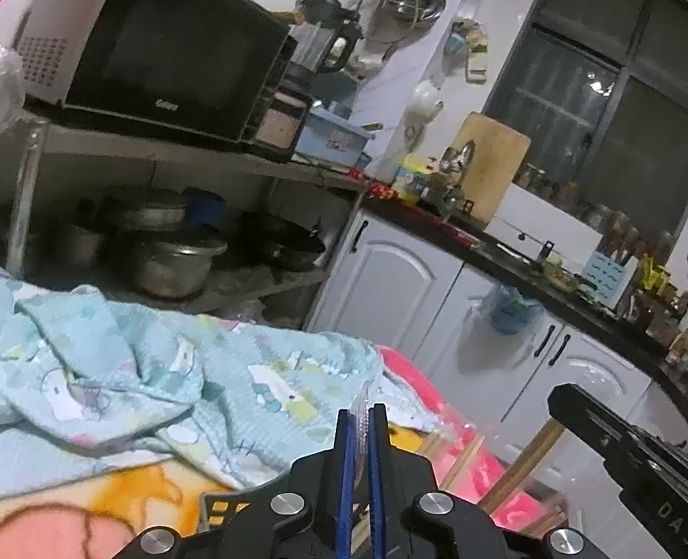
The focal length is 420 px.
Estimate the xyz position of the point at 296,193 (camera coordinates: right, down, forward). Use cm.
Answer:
(-18.3, -33.4, 158.4)

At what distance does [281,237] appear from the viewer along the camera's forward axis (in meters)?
1.376

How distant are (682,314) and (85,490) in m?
2.103

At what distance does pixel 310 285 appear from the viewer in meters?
1.550

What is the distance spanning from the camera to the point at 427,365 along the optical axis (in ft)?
4.838

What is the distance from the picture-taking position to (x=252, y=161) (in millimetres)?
849

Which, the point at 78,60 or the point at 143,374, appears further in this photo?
the point at 78,60

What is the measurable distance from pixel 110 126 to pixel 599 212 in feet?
6.263

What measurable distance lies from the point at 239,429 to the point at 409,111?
5.337ft

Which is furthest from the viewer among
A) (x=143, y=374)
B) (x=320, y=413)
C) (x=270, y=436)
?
(x=320, y=413)

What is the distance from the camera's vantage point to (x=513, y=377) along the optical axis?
4.417ft

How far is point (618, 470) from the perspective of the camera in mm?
124

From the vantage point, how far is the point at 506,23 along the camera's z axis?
168.0 cm

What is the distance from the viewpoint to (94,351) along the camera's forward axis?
0.361 m

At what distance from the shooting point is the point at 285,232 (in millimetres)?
1433

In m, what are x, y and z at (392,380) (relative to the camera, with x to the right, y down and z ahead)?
(0.079, 0.163, 0.660)

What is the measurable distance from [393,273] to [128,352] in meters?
1.177

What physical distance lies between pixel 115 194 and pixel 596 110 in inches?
82.88

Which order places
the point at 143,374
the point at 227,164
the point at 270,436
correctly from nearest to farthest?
the point at 143,374 < the point at 270,436 < the point at 227,164

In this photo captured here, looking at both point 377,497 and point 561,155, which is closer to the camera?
point 377,497

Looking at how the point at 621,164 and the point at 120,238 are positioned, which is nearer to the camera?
the point at 120,238

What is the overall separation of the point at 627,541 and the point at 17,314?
4.666 feet

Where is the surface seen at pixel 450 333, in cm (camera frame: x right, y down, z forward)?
(37.3, 18.7, 142.3)
